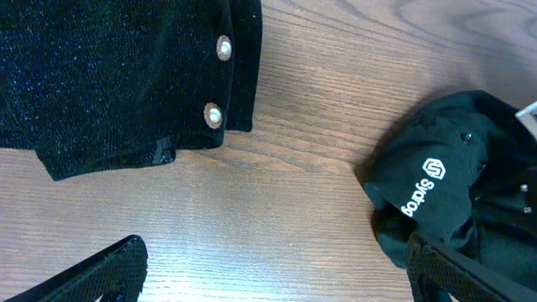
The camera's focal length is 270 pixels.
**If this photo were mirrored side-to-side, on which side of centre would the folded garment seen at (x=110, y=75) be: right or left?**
Right.

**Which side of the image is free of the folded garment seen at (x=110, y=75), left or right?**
Right.

